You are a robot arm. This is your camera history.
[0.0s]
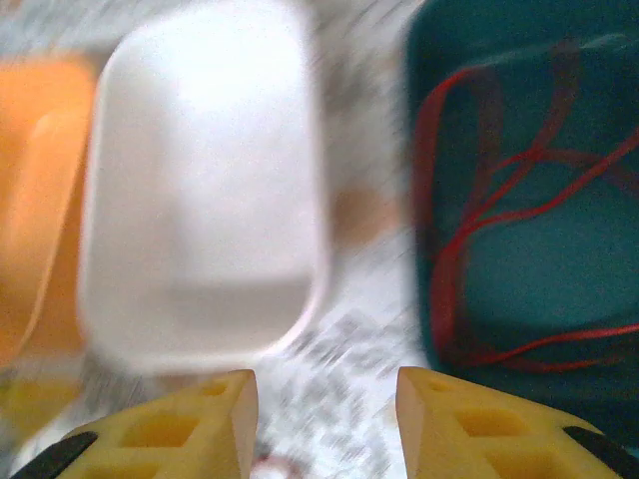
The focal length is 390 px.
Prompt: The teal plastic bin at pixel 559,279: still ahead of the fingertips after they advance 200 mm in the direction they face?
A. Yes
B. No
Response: B.

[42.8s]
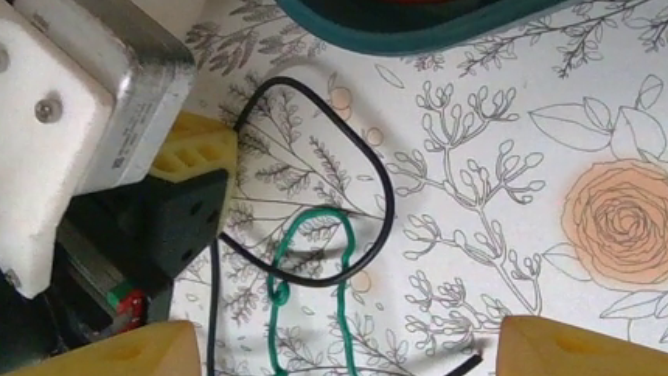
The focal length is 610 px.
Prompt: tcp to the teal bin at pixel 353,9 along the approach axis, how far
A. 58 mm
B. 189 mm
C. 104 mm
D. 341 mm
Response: C.

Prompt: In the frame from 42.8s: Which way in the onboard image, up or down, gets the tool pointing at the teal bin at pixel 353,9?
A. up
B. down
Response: A.

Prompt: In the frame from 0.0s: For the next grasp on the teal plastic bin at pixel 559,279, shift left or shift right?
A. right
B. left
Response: A.

